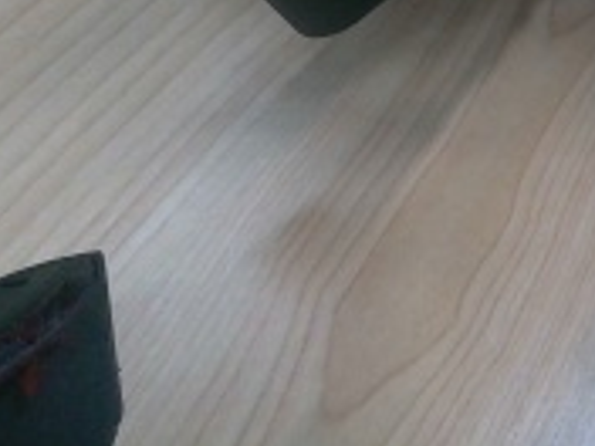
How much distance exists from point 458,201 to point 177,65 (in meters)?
0.08

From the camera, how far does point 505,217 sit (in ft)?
0.54

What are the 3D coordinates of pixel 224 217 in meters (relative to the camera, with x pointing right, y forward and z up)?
(-0.015, 0.163, 0.001)

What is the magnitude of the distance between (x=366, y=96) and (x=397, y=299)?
6.0 centimetres

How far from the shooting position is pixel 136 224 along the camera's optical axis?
161 mm

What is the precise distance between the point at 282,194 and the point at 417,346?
47 mm

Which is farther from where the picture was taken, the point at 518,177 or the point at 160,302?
the point at 518,177

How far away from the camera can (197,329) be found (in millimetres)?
146

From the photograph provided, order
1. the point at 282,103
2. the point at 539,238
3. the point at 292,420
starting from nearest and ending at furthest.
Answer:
the point at 292,420 → the point at 539,238 → the point at 282,103

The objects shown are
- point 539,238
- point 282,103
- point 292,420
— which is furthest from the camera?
point 282,103

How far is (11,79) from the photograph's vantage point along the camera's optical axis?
187 millimetres

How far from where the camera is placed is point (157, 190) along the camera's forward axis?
16.7 centimetres

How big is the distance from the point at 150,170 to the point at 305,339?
55 mm

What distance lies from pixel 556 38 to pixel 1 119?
144 mm

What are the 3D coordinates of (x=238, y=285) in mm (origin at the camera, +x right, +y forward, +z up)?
(-11, 152, -13)

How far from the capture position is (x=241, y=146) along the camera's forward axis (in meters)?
0.17

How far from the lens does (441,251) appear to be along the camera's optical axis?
15.8 centimetres

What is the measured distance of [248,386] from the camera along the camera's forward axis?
0.14 meters

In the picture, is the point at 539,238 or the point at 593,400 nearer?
the point at 593,400

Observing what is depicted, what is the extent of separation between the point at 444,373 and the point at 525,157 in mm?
63

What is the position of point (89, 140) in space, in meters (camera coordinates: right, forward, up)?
(-0.046, 0.175, 0.018)

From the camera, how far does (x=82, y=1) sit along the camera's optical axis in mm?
204
